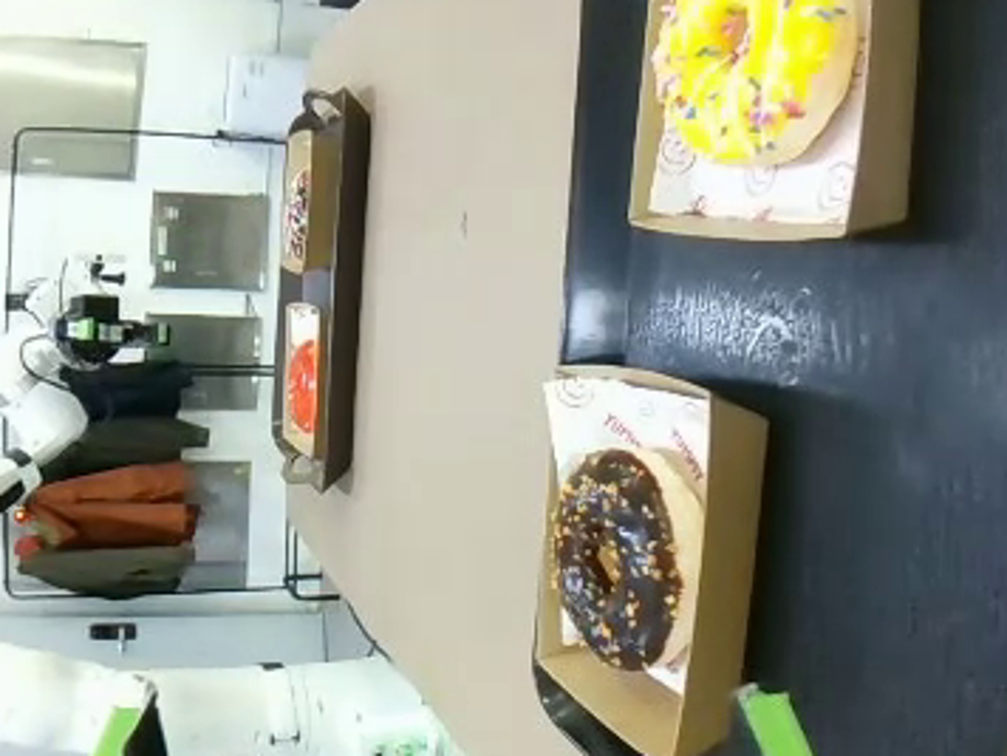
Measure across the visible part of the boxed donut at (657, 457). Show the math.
True size ≈ 15.1 cm
Edge pixels: (641, 750), (658, 374)
Size in pixels = sqrt((658 - 641)^2 + (750 - 374)^2) = 376 px
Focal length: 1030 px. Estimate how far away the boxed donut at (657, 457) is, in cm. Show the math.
Distance = focal length * true size / size in pixels = 1030 * 15.1 / 376 = 41.4 cm
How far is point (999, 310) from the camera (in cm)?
26.3
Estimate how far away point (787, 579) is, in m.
0.356
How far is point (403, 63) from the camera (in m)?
0.828
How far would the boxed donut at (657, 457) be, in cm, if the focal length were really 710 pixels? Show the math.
Distance = focal length * true size / size in pixels = 710 * 15.1 / 376 = 28.5 cm
